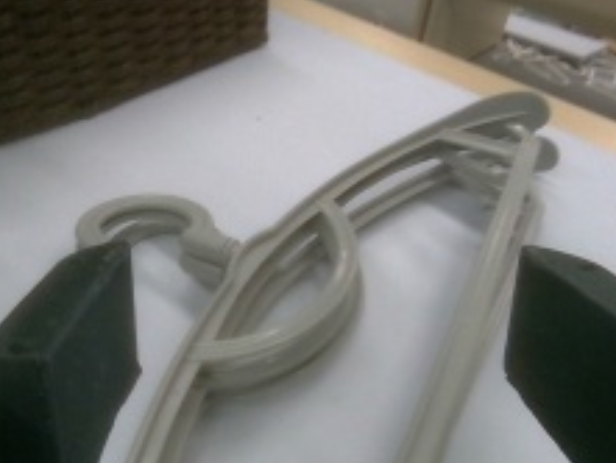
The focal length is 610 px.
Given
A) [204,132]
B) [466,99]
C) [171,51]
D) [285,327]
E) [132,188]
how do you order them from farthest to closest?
[466,99], [171,51], [204,132], [132,188], [285,327]

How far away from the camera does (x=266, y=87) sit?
46.4cm

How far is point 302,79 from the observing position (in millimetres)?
481

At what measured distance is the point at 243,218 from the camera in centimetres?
34.2

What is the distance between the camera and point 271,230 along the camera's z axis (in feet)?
0.965

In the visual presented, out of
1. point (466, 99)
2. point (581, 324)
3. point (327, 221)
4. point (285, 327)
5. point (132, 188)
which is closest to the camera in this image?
point (581, 324)

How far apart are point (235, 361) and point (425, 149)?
18.5cm

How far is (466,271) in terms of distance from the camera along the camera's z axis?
330 millimetres

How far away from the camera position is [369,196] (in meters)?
0.370

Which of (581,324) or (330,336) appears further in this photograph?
(330,336)

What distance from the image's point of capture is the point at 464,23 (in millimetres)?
2006

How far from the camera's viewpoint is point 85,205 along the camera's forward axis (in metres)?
0.336

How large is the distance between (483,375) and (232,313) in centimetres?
11.6

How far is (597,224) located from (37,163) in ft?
1.120

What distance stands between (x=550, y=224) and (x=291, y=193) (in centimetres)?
15.5

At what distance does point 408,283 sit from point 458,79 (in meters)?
0.290

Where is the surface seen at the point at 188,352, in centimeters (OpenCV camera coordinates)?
(-4.9, 4.9, 24.1)

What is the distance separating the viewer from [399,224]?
1.162ft

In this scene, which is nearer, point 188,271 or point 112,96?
point 188,271

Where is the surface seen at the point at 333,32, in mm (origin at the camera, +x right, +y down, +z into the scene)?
(23, -195, 599)

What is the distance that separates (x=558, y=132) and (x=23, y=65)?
36.9cm

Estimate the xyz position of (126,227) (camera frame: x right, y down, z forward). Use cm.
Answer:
(-9.7, -0.2, 31.7)

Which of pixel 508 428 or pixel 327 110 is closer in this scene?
pixel 508 428
